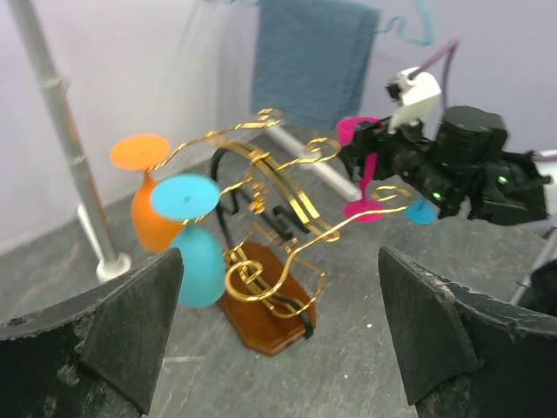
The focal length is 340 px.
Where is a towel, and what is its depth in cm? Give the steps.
Pixel: (314, 43)
Endpoints: (256, 58), (366, 67)
Size in the image = √((366 − 256)² + (67 − 58)²) = 110 px
Actual size ≈ 20.8 cm
Distance from the camera = focal length × actual size / size in the image = 340 × 20.8 / 110 = 64.3 cm
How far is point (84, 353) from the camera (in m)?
0.076
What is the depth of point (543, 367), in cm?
5.4
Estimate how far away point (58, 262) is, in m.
0.620
